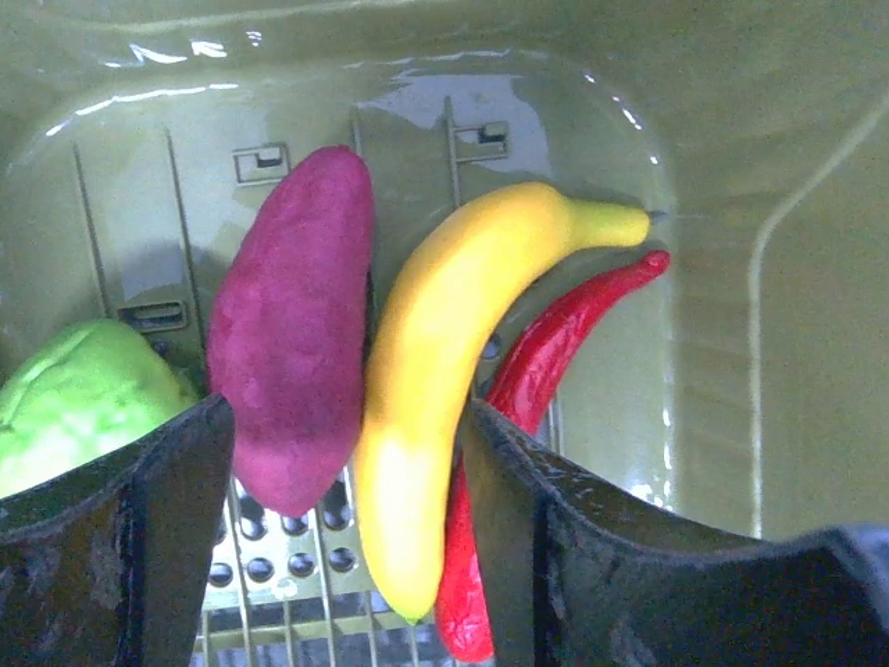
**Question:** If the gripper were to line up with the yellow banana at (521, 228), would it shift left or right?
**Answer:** Right.

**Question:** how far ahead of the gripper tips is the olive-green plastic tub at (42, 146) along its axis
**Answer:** Roughly 9.4 centimetres.

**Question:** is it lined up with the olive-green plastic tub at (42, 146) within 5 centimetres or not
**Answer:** Nope.

